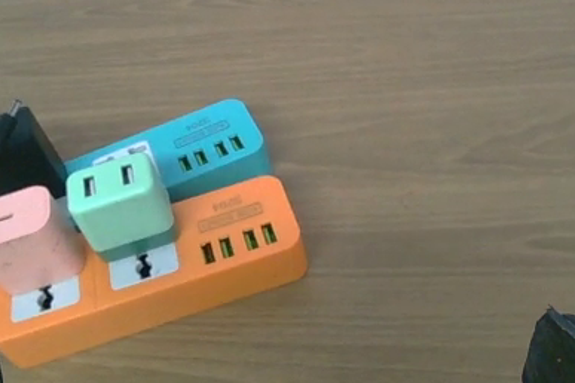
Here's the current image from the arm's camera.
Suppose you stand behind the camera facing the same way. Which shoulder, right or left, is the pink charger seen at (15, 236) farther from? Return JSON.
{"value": "right"}
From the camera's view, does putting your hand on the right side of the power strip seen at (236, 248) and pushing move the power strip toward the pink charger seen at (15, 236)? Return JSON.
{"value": "yes"}
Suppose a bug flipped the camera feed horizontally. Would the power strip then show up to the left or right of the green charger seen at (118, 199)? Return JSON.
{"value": "left"}
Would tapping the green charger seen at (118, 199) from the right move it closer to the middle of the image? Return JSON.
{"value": "no"}
